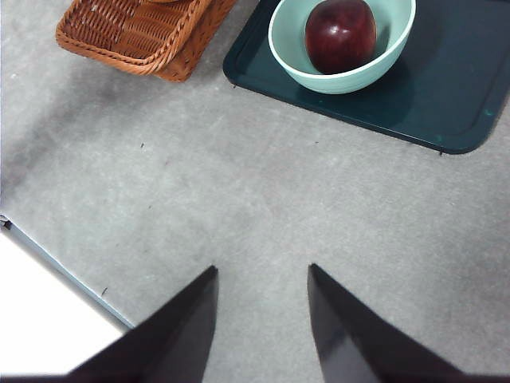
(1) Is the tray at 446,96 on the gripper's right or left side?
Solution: right
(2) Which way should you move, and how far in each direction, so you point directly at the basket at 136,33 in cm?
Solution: left 15.9 centimetres, then up 9.2 centimetres
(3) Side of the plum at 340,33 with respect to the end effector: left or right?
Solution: right
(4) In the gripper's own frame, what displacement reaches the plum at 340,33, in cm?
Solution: right 6.3 centimetres, then up 8.5 centimetres, then forward 21.2 centimetres
